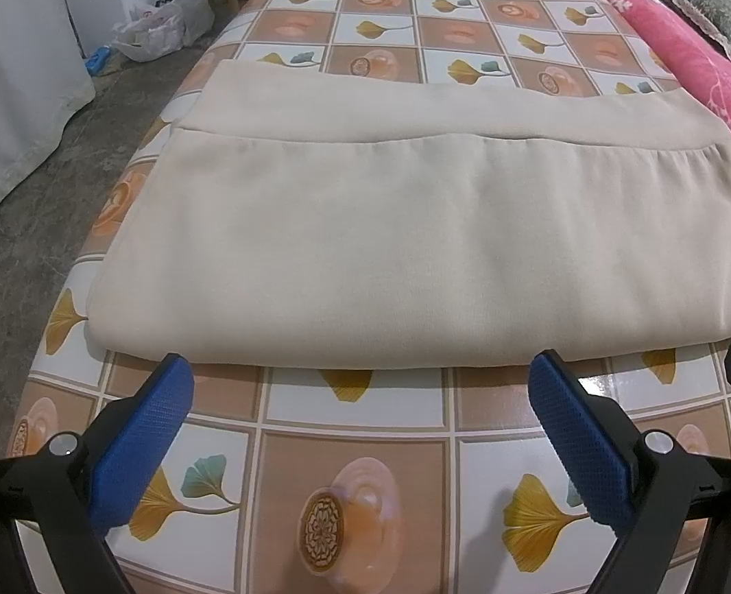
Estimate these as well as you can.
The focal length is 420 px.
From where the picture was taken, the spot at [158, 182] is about 241 mm away.
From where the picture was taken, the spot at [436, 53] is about 388 mm away.
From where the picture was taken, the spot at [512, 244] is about 208 mm away.
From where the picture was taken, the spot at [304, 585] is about 163 mm away.
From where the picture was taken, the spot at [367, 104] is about 274 mm away.
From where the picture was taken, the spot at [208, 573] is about 163 mm away.
